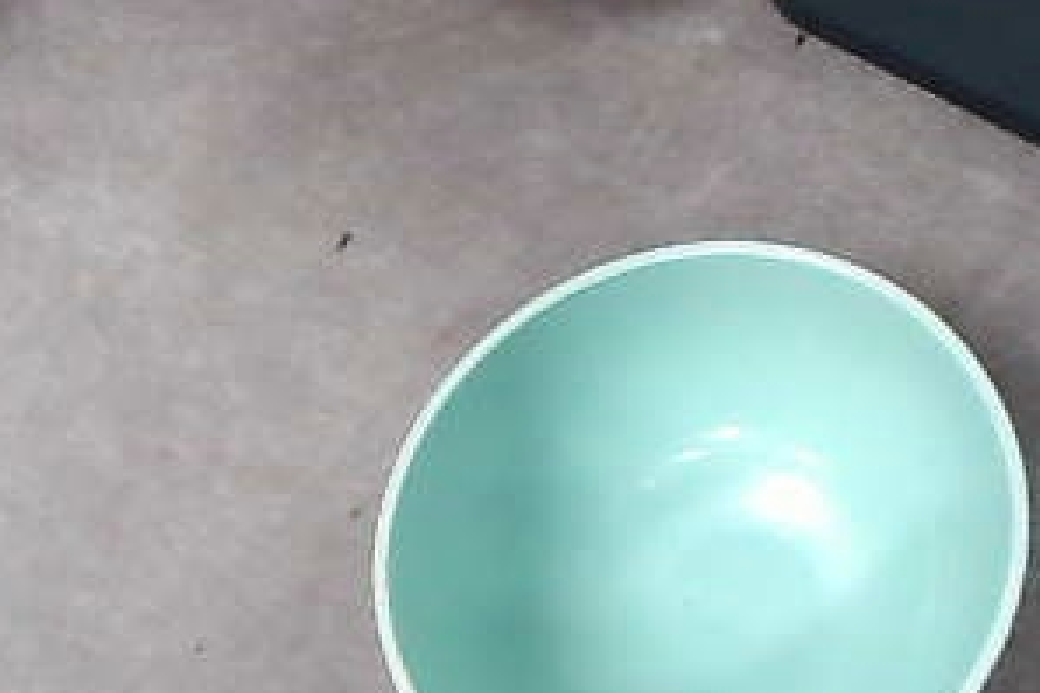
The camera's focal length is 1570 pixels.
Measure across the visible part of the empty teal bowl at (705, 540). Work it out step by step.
Actual span ≈ 12.4 cm
Opposite edges: (372, 551), (1027, 551)
Span in the image = 1027 − 372 = 655 px
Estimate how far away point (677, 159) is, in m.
0.38
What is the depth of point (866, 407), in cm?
32.1
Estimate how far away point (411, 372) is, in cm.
38.7
